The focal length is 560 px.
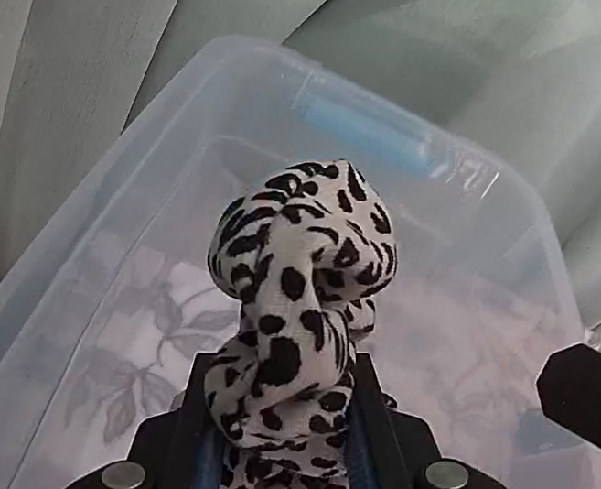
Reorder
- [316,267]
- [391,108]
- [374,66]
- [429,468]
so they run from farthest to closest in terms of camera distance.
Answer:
[374,66] → [391,108] → [316,267] → [429,468]

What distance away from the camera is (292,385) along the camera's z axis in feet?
0.32

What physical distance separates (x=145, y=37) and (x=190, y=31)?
2.6 centimetres

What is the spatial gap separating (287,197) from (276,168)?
0.737ft

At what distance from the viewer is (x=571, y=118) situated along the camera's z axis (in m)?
0.40

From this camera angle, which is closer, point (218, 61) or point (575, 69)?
point (218, 61)

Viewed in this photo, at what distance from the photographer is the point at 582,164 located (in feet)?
1.43

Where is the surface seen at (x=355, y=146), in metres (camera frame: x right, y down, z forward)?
(0.033, -0.058, 0.332)

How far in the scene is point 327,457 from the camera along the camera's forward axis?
0.11 meters

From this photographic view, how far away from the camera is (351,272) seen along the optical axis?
11.3 cm

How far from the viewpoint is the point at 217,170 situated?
339 mm

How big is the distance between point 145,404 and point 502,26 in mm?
323

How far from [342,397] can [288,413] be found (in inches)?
0.40

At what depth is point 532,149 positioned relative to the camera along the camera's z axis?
431 millimetres

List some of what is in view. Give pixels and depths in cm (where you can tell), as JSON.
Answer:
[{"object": "clear plastic container", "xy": [61, 291]}, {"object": "black-and-white leopard-print scrunchie", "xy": [295, 311], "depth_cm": 10.0}]

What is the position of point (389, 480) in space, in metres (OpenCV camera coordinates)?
(0.014, 0.036, 0.081)

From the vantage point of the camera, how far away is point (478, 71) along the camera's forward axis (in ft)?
1.24

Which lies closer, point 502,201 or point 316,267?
point 316,267
